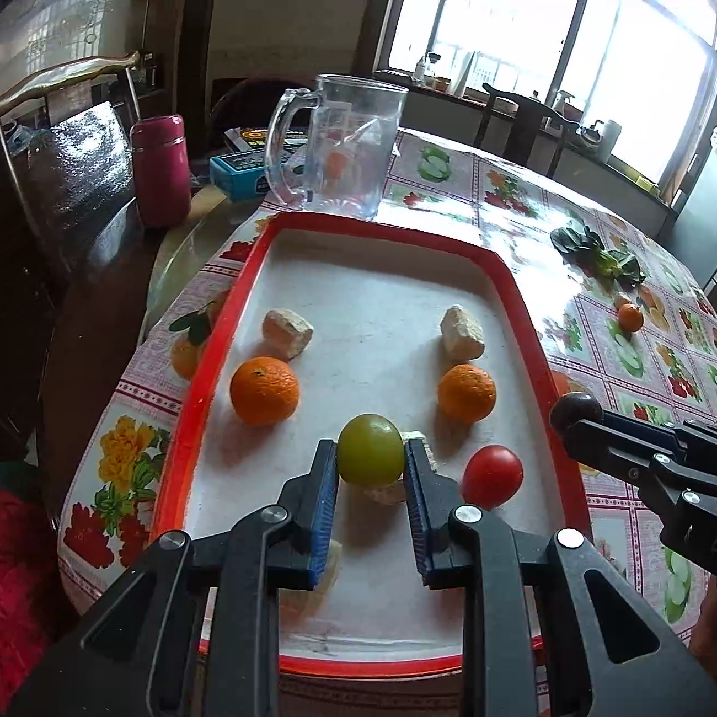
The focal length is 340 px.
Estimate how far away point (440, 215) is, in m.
0.38
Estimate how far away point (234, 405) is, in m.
0.16
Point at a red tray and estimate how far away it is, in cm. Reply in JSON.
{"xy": [181, 440], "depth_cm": 13.2}
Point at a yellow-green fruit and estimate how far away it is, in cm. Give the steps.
Location: (369, 450)
Opposite edges: (370, 413), (370, 488)
Span in the image = 488 − 413 = 75 px
Physical span ≈ 2.6 cm
Depth = focal length × physical span / span in the image = 340 × 2.6 / 75 = 11.8 cm
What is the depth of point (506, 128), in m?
1.15
